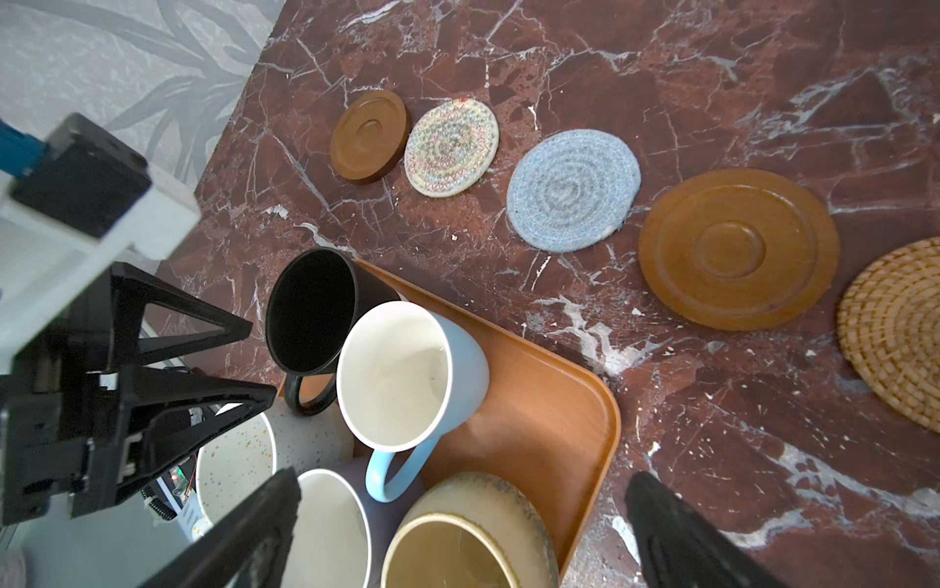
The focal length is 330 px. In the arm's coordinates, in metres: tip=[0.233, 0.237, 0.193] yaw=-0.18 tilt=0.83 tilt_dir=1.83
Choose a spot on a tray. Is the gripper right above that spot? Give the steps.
Tray: at (555, 407)
Going straight down, the gripper lands at: (552, 425)
Error right in the image ≈ 0.004 m
Error up in the image ≈ 0.012 m
Image right, in the arm's axes = (cos(yaw), sin(yaw)) = (cos(-0.18), sin(-0.18)) = (0.984, -0.179)
Image up, in the arm's axes = (-sin(yaw), cos(yaw)) = (0.179, 0.984)
Move = error right × image right + error up × image up = 0.004 × (0.984, -0.179) + 0.012 × (0.179, 0.984) = (0.006, 0.011) m
Target = tip + move = (0.233, 0.237) + (0.006, 0.011) = (0.239, 0.248) m
Length of the move = √(0.006² + 0.011²) = 0.013 m
Lined up (within 0.02 m)? 0.013 < 0.02, so yes
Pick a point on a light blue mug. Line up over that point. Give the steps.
Light blue mug: at (403, 376)
Going straight down, the gripper lands at: (552, 425)
Error right in the image ≈ -0.099 m
Error up in the image ≈ 0.034 m
Image right, in the arm's axes = (cos(yaw), sin(yaw)) = (cos(-0.18), sin(-0.18)) = (0.984, -0.179)
Image up, in the arm's axes = (-sin(yaw), cos(yaw)) = (0.179, 0.984)
Move = error right × image right + error up × image up = -0.099 × (0.984, -0.179) + 0.034 × (0.179, 0.984) = (-0.091, 0.051) m
Target = tip + move = (0.233, 0.237) + (-0.091, 0.051) = (0.142, 0.288) m
Length of the move = √((-0.091)² + 0.051²) = 0.104 m
Lined up before moving (within 0.02 m)? 0.104 ≥ 0.02, so no
